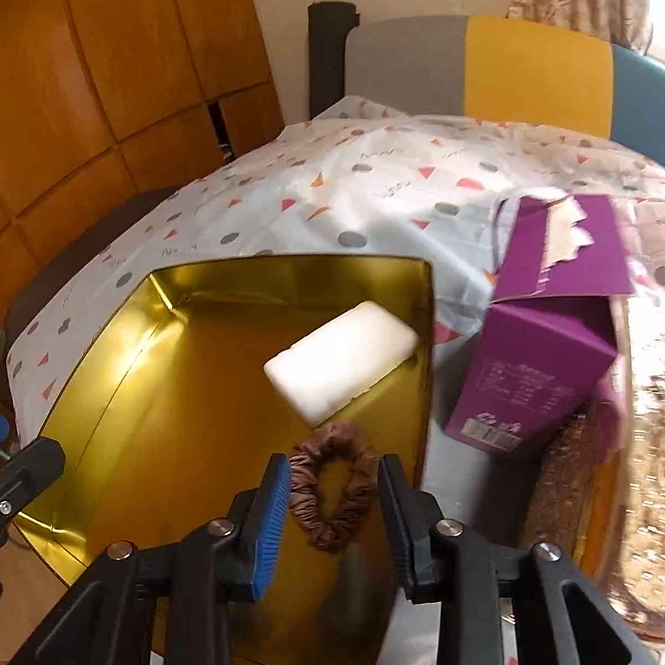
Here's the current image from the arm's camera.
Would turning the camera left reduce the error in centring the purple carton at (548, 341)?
no

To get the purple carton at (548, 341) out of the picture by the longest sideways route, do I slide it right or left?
left

